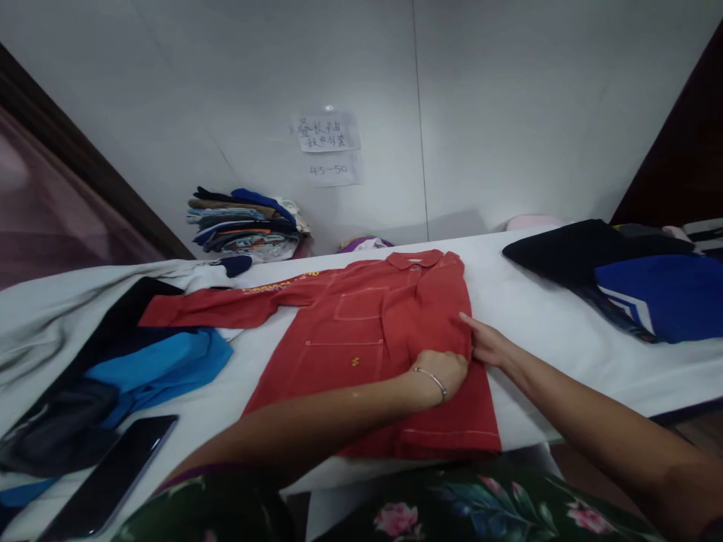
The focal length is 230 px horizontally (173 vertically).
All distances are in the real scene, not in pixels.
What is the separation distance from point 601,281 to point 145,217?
7.532 ft

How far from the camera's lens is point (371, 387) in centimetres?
28.8

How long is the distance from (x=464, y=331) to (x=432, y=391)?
0.206 metres

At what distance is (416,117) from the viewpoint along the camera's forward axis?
3.814 ft

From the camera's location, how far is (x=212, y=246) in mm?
1279

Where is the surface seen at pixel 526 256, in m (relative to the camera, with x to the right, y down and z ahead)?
(0.528, -0.061, 0.679)

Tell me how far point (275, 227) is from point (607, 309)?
4.261 ft

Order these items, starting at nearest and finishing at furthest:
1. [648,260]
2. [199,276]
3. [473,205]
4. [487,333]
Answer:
[487,333] → [648,260] → [199,276] → [473,205]

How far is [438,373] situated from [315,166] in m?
1.422

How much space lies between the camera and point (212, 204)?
1.201 metres

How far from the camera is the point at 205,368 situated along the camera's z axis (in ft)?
1.799

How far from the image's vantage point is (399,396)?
0.280m

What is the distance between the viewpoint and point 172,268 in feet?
2.488

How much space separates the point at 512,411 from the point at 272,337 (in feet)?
1.754

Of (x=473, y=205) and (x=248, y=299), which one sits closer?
(x=248, y=299)

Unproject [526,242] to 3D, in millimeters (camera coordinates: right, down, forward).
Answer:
(545, -123, 697)

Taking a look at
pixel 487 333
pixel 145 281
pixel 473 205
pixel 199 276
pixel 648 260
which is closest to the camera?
pixel 487 333

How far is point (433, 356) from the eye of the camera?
0.337 meters

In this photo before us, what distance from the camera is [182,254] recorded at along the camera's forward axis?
1.864m

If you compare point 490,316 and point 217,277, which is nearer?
point 490,316

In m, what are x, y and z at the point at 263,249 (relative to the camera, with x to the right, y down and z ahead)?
(-0.473, -0.142, 1.252)

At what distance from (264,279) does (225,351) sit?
342 millimetres

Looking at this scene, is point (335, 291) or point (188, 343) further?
point (335, 291)
